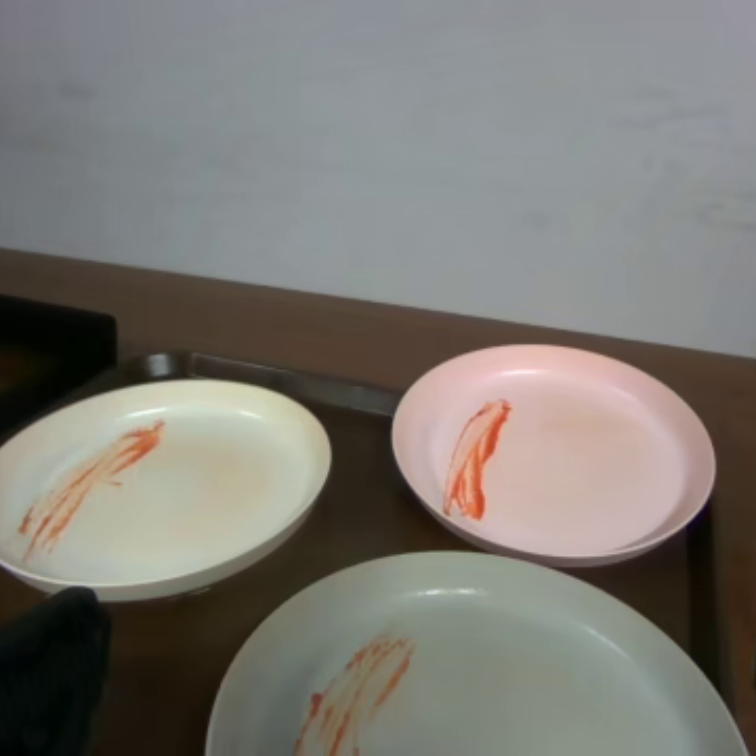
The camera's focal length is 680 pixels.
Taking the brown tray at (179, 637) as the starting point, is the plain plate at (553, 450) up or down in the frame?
up

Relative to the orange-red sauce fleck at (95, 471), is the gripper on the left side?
no

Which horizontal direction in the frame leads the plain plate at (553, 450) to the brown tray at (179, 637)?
left

